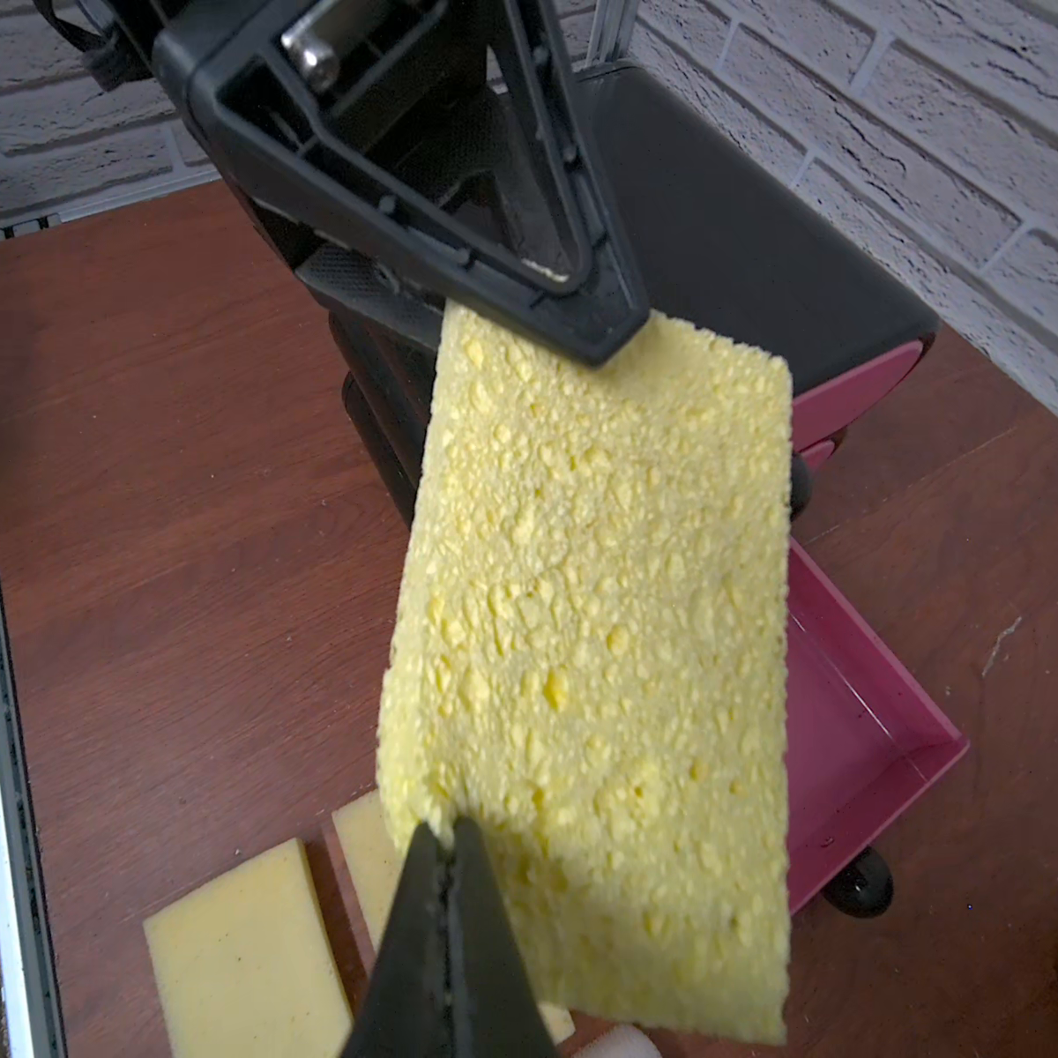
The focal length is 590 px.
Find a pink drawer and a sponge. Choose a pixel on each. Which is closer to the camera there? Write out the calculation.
Pink drawer: pixel (860, 714), depth ≈ 33.1 cm
Sponge: pixel (595, 634), depth ≈ 10.3 cm
Depths: 10.3 < 33.1
Closer: sponge
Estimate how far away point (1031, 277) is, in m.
0.43
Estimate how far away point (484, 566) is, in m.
0.10
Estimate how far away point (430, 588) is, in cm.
10.1
